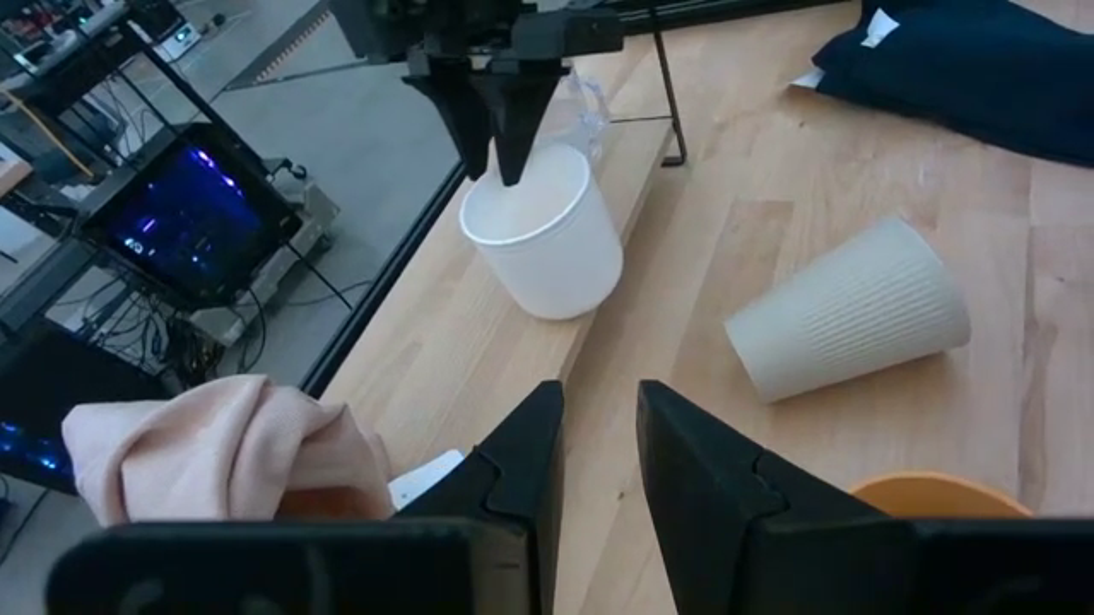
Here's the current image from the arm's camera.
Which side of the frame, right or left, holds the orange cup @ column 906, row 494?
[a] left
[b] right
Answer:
[b]
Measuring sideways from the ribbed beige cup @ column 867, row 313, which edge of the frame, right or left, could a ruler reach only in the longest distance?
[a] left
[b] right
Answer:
[a]
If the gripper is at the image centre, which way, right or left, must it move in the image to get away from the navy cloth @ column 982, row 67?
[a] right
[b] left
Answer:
[b]
